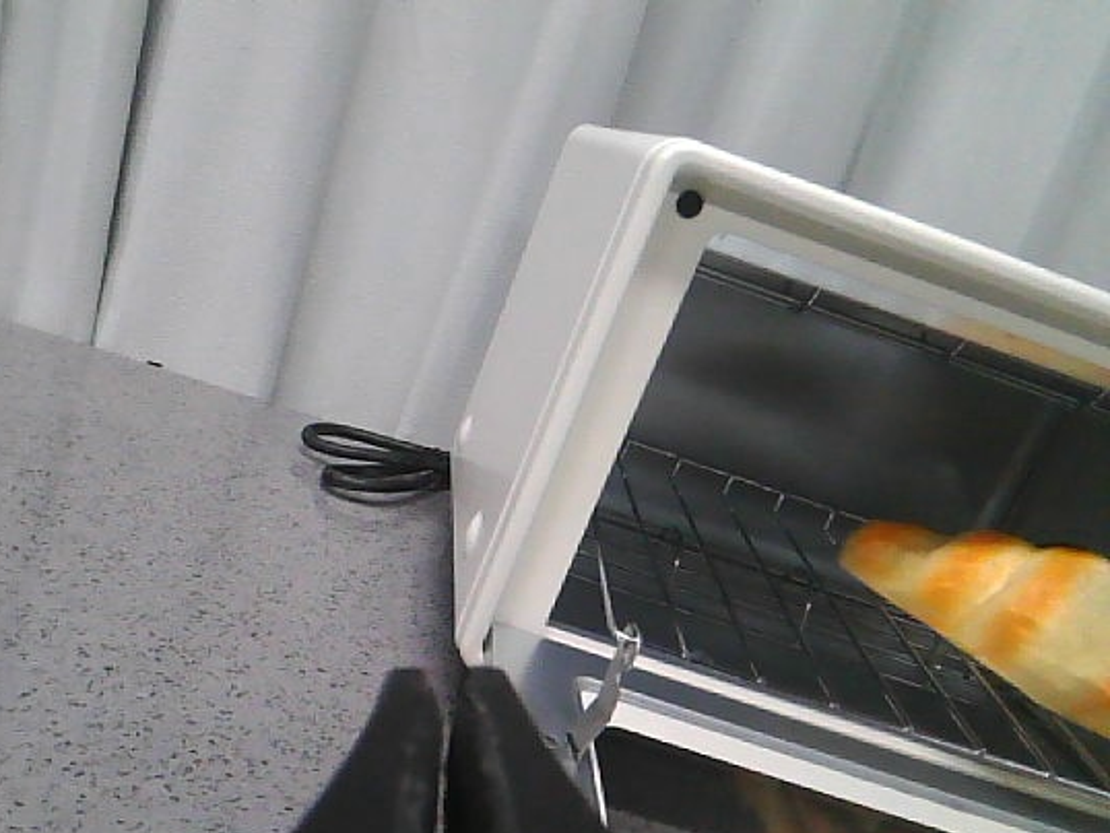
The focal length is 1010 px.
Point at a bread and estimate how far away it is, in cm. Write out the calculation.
Pixel: (1024, 607)
Edge pixels: (968, 652), (1039, 548)
Span in pixels = sqrt((1039 - 968)^2 + (652 - 548)^2) = 126 px
Physical span: about 4.5 cm
Distance from the camera = focal length * physical span / span in pixels = 1010 * 4.5 / 126 = 36.1 cm
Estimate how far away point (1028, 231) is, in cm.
51.1
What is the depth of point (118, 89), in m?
0.561
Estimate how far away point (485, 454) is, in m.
0.428
